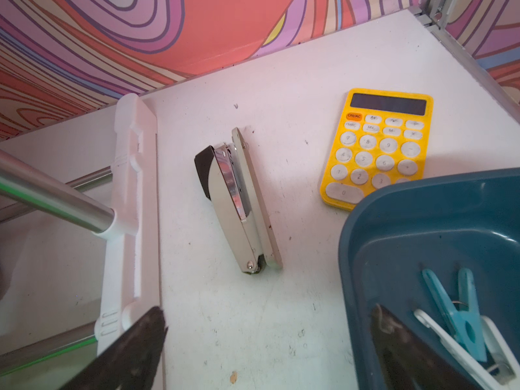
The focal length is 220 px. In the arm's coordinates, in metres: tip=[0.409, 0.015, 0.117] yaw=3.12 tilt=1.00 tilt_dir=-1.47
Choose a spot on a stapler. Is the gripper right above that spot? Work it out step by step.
Stapler: at (227, 176)
Spot straight below the gripper: (289, 325)
Gap right in the picture ≈ -0.057 m
Gap up in the picture ≈ 0.128 m
Picture right, in the arm's axes = (cos(yaw), sin(yaw)) = (cos(3.12), sin(3.12)) = (-1.000, 0.022)
Picture up, in the arm's axes = (-sin(yaw), cos(yaw)) = (-0.022, -1.000)
Move = gap right × picture right + gap up × picture up = -0.057 × (-1.000, 0.022) + 0.128 × (-0.022, -1.000) = (0.054, -0.129) m
Target = tip + move = (0.409, 0.015) + (0.054, -0.129) = (0.463, -0.114) m
Length of the move = √(0.054² + (-0.129)²) = 0.140 m
Lined up (within 0.02 m)? 0.140 ≥ 0.02, so no
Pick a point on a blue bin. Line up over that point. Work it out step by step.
Blue bin: at (502, 222)
Spot straight below the gripper: (289, 325)
Gap right in the picture ≈ 0.173 m
Gap up in the picture ≈ 0.066 m
Picture right, in the arm's axes = (cos(yaw), sin(yaw)) = (cos(3.12), sin(3.12)) = (-1.000, 0.022)
Picture up, in the arm's axes = (-sin(yaw), cos(yaw)) = (-0.022, -1.000)
Move = gap right × picture right + gap up × picture up = 0.173 × (-1.000, 0.022) + 0.066 × (-0.022, -1.000) = (-0.174, -0.062) m
Target = tip + move = (0.409, 0.015) + (-0.174, -0.062) = (0.235, -0.047) m
Length of the move = √((-0.174)² + (-0.062)²) = 0.185 m
Lined up before the move (within 0.02 m)? 0.185 ≥ 0.02, so no
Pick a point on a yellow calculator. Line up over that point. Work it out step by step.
Yellow calculator: at (377, 157)
Spot straight below the gripper: (289, 325)
Gap right in the picture ≈ 0.096 m
Gap up in the picture ≈ 0.137 m
Picture right, in the arm's axes = (cos(yaw), sin(yaw)) = (cos(3.12), sin(3.12)) = (-1.000, 0.022)
Picture up, in the arm's axes = (-sin(yaw), cos(yaw)) = (-0.022, -1.000)
Move = gap right × picture right + gap up × picture up = 0.096 × (-1.000, 0.022) + 0.137 × (-0.022, -1.000) = (-0.099, -0.135) m
Target = tip + move = (0.409, 0.015) + (-0.099, -0.135) = (0.310, -0.120) m
Length of the move = √((-0.099)² + (-0.135)²) = 0.167 m
Lined up before the move (within 0.02 m)? 0.167 ≥ 0.02, so no
